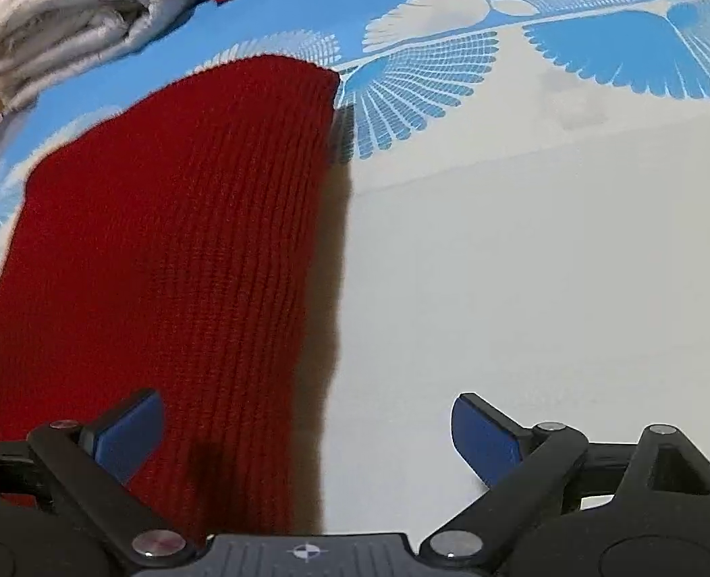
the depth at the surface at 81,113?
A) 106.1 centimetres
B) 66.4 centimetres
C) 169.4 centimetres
B
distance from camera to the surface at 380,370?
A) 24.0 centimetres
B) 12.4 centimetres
A
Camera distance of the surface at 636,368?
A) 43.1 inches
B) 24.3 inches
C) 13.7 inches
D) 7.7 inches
D
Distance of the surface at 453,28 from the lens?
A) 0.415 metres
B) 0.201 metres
A
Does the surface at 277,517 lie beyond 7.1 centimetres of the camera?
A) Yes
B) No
A
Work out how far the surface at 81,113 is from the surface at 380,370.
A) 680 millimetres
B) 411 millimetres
A
